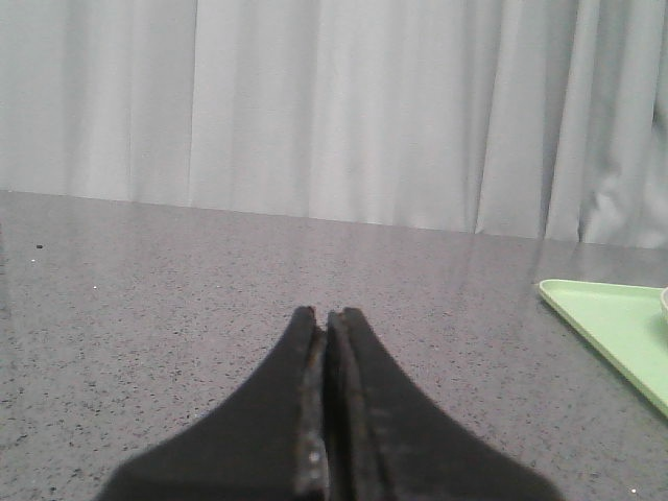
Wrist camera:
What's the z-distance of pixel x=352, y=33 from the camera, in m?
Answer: About 0.727 m
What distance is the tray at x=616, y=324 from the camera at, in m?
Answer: About 0.475 m
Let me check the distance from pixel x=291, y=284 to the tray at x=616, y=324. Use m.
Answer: About 0.304 m
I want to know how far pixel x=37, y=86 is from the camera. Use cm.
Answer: About 74.0 cm
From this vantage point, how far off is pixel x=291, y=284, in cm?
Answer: About 50.1 cm
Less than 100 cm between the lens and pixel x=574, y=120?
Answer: Yes
